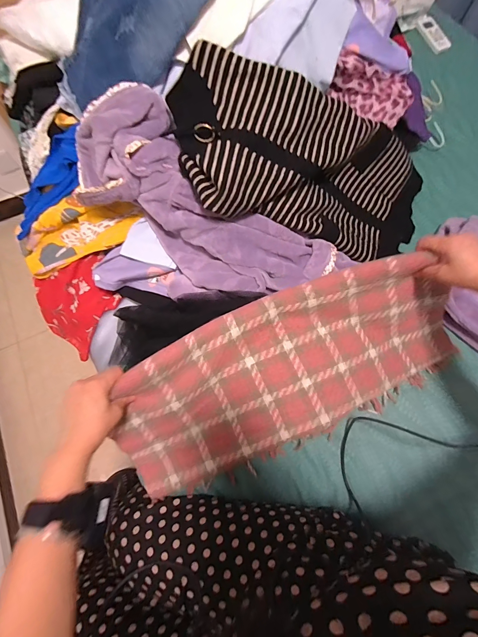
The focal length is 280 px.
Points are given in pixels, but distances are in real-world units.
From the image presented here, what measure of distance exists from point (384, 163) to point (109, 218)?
594 mm

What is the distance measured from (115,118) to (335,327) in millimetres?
522

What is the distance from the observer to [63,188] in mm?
612

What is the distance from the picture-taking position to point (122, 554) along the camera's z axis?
0.462m

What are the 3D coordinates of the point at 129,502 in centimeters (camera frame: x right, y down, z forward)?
(-20.1, 33.7, 52.2)

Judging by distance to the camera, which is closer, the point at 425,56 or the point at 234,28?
the point at 234,28

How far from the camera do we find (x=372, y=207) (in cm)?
62.9

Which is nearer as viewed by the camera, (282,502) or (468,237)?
(468,237)

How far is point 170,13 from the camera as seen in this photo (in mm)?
455

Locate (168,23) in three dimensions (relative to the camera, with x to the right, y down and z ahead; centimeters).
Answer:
(-11.5, -48.2, 46.4)

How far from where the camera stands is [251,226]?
542 mm

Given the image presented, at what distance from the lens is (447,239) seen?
40.9 cm

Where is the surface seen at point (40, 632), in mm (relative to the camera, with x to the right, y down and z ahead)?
(-175, 276, 251)

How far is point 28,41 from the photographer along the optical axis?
0.714m

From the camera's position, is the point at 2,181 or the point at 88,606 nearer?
the point at 88,606

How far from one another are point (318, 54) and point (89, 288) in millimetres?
626

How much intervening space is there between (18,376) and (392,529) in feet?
4.275

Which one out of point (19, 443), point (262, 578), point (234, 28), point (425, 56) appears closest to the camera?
point (262, 578)

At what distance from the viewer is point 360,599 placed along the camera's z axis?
8.97 inches

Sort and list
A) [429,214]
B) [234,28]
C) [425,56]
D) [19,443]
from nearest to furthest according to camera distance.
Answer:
[234,28]
[429,214]
[425,56]
[19,443]

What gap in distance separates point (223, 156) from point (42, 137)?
1.658 ft

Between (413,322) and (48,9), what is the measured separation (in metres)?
1.086

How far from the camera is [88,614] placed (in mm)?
462
